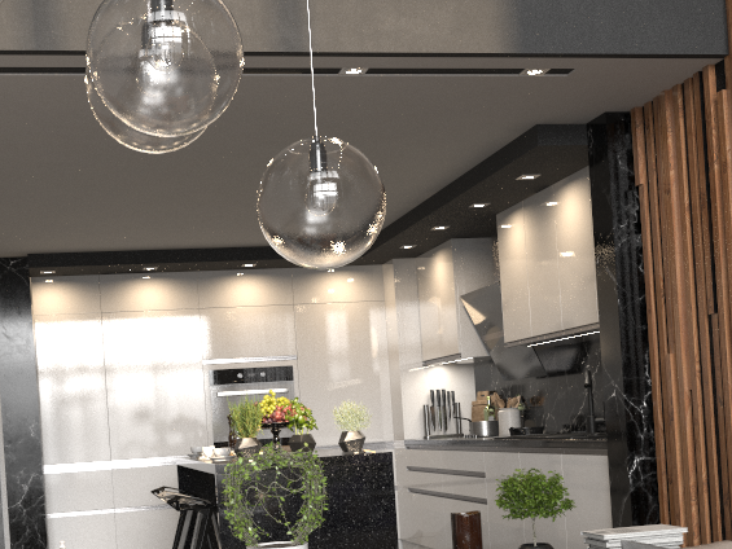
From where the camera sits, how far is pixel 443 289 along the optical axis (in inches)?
324

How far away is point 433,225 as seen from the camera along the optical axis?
7.47 metres

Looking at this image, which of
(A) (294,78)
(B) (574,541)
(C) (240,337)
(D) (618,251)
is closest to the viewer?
(A) (294,78)

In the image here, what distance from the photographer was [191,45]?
1682 mm

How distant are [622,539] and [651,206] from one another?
172cm

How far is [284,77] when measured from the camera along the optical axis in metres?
4.45

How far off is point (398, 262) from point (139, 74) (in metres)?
7.18

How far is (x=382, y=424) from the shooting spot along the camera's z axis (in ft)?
29.3

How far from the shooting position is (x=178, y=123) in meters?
1.74

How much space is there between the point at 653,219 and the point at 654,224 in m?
0.03

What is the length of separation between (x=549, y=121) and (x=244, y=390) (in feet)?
13.3

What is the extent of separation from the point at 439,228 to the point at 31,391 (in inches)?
122

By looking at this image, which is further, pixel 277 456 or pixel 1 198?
pixel 1 198

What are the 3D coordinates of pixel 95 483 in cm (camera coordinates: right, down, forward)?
(-203, 156, 831)

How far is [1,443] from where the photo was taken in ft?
30.2

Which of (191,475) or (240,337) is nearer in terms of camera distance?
(191,475)

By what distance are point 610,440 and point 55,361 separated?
15.2ft

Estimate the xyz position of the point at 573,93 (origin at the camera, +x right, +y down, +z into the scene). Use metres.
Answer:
(0.88, -0.75, 5.00)

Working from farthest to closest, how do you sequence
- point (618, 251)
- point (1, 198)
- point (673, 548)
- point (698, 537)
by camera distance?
point (1, 198), point (618, 251), point (698, 537), point (673, 548)

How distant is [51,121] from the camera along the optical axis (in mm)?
4793

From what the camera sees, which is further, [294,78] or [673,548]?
[294,78]

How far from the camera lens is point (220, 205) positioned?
6797 mm

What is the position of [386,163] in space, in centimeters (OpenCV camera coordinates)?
(11, -57, 604)
